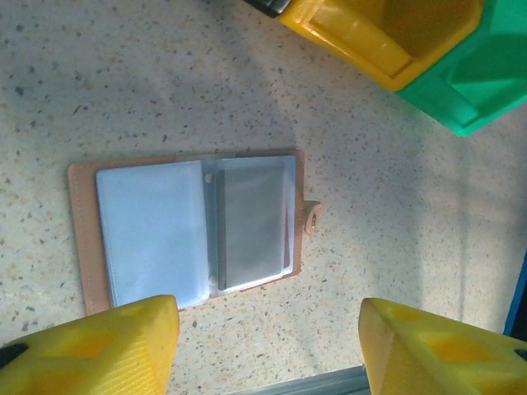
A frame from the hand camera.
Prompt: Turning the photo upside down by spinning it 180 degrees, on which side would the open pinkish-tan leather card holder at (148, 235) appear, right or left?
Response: Right

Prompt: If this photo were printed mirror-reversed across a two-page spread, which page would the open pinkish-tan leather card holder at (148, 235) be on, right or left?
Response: Right

